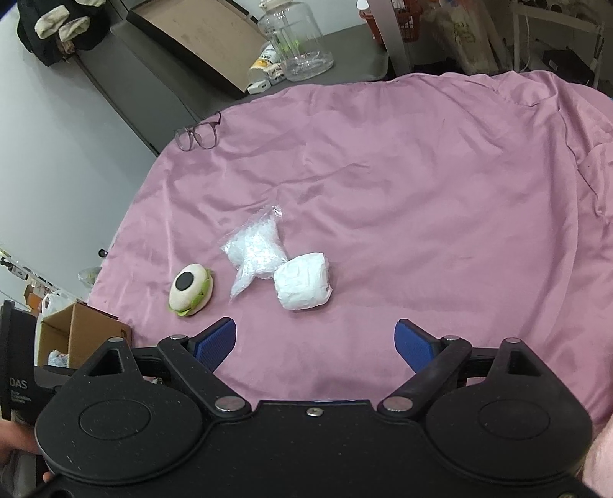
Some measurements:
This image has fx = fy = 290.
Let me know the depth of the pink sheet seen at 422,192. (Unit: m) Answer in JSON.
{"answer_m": 0.259}
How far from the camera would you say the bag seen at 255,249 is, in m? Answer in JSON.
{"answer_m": 0.286}
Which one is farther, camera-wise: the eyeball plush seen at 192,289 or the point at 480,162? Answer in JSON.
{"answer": "eyeball plush seen at 192,289"}
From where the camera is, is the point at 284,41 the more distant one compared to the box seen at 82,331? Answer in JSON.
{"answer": true}
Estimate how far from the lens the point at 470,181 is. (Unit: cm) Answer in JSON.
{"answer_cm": 24.2}
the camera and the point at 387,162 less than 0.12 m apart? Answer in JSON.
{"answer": false}
